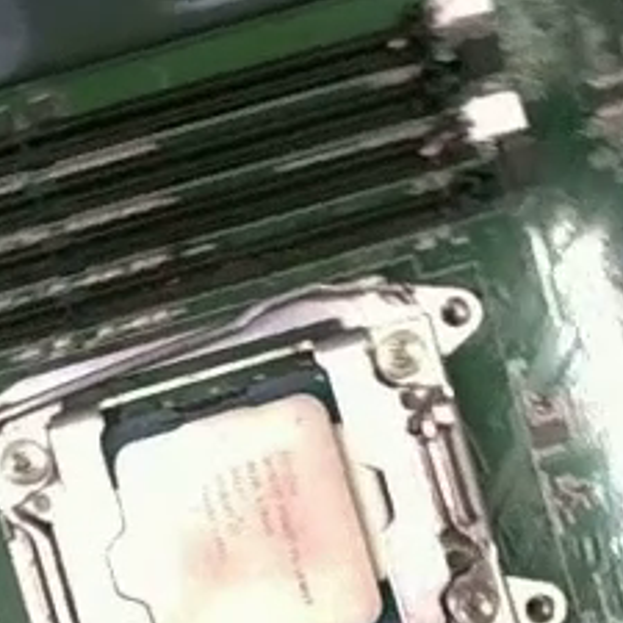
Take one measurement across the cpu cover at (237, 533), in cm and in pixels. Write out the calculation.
True size ≈ 8.3 cm
Edges: (23, 599), (471, 463)
Apparent size = √((471 - 23)² + (599 - 463)²) = 468 px
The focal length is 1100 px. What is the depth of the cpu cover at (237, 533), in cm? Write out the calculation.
Depth = focal length × true size / apparent size = 1100 × 8.3 / 468 = 19.5 cm
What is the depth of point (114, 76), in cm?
20.1
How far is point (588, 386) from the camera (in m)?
0.201
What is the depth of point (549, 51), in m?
0.202
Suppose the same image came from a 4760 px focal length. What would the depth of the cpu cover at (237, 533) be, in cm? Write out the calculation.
Depth = focal length × true size / apparent size = 4760 × 8.3 / 468 = 84.4 cm
